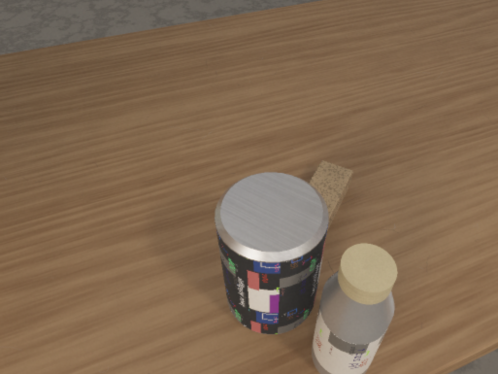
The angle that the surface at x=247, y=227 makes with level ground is 0°.
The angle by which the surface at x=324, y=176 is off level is 0°.
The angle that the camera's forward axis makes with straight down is 43°.
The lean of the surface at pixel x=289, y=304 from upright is 0°.
